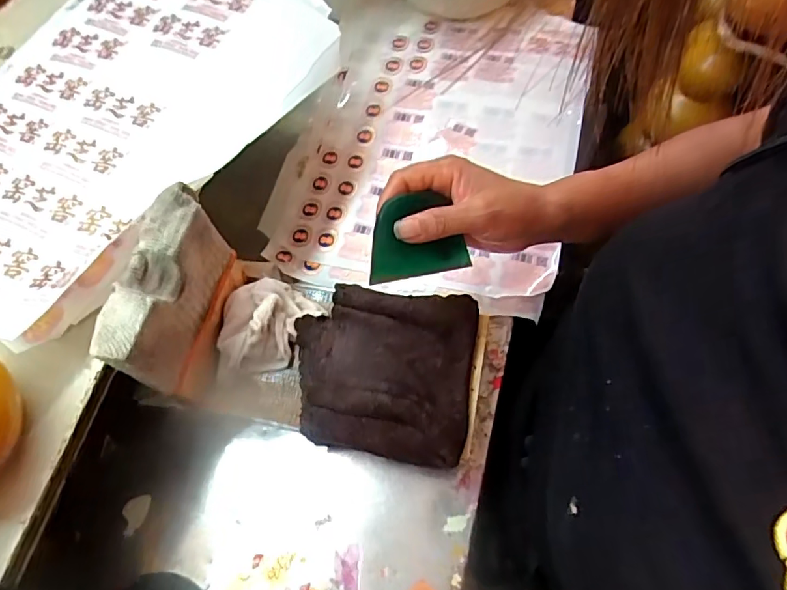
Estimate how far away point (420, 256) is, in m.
0.371
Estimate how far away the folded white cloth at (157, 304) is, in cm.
39.1
